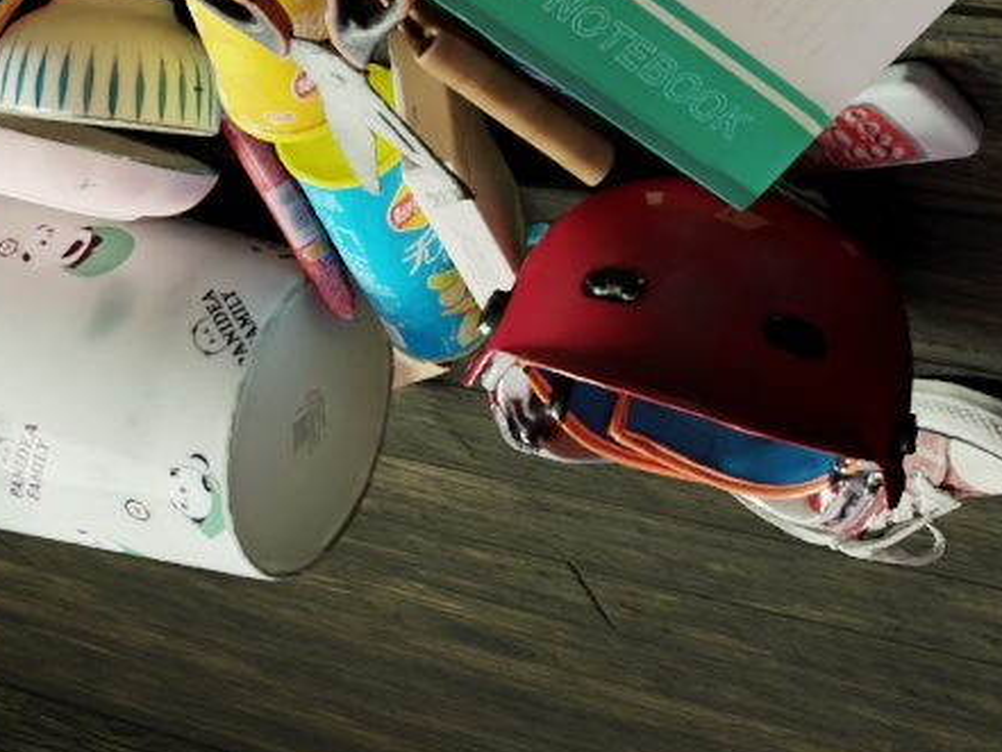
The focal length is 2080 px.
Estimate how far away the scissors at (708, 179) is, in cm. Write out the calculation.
Opposite edges: (505, 51), (766, 192)
Real span across the view ≈ 12.8 cm
Apparent span = √((766 − 505)² + (192 − 51)²) = 297 px
Depth = focal length × real span / apparent span = 2080 × 12.8 / 297 = 89.6 cm
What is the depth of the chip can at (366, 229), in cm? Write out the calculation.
Opposite edges: (322, 125), (459, 359)
Real span across the view ≈ 14.4 cm
Apparent span = √((459 − 322)² + (359 − 125)²) = 271 px
Depth = focal length × real span / apparent span = 2080 × 14.4 / 271 = 110.5 cm
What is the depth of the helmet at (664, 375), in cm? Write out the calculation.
Opposite edges: (492, 326), (917, 438)
Real span across the view ≈ 20.5 cm
Apparent span = √((917 − 492)² + (438 − 326)²) = 440 px
Depth = focal length × real span / apparent span = 2080 × 20.5 / 440 = 96.9 cm
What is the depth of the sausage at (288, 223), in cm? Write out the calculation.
Opposite edges: (229, 119), (348, 318)
Real span across the view ≈ 12.5 cm
Apparent span = √((348 − 229)² + (318 − 119)²) = 232 px
Depth = focal length × real span / apparent span = 2080 × 12.5 / 232 = 112.1 cm
